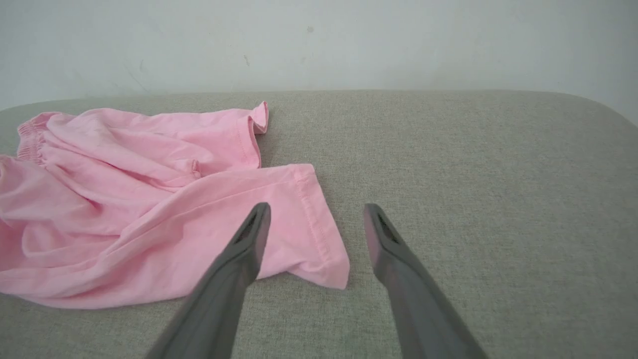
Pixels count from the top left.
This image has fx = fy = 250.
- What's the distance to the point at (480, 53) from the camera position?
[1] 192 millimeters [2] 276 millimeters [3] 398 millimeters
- 3
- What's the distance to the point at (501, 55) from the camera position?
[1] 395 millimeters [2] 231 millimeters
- 1
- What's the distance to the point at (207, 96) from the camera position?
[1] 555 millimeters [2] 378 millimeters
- 2
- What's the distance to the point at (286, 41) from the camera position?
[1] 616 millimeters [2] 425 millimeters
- 2
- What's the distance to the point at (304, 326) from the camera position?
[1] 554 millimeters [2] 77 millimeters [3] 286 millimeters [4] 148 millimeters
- 4
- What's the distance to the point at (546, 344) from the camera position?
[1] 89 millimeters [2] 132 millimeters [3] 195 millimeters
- 2
